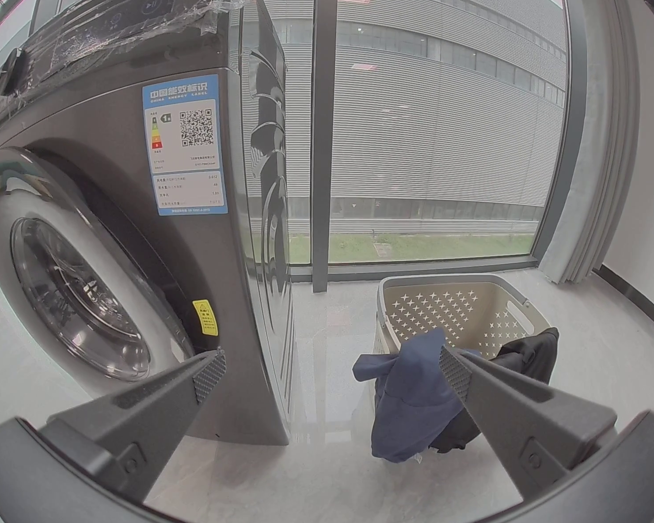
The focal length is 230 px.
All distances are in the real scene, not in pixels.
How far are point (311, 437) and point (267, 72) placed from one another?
29.72 inches

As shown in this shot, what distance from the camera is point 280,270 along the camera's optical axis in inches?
16.99

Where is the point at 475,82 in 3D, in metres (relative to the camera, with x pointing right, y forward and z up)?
(0.683, 0.744, 0.796)

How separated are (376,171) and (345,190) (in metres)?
0.160

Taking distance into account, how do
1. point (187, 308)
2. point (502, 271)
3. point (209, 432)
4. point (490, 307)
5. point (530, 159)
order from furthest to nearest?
point (502, 271), point (530, 159), point (490, 307), point (209, 432), point (187, 308)

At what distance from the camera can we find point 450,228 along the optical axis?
112.5cm

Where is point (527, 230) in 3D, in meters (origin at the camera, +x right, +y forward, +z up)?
(1.309, 1.197, 0.171)

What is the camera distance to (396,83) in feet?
2.459

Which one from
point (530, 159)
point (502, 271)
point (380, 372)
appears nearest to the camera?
point (380, 372)

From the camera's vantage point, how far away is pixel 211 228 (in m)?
0.185

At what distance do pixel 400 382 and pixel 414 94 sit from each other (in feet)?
3.335

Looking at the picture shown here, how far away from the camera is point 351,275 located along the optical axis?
1.111m

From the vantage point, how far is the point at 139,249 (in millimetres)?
171

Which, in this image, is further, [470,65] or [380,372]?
[470,65]

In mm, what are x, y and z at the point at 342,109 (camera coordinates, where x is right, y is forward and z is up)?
(62, 796, 601)

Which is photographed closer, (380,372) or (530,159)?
(380,372)

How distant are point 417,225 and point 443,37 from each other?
89.2cm

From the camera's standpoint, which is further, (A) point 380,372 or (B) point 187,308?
(A) point 380,372

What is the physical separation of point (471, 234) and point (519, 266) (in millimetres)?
461

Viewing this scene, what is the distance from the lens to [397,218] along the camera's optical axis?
3.505 ft

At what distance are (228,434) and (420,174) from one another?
115.7 cm

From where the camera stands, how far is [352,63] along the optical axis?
0.699 metres

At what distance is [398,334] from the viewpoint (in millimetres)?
635
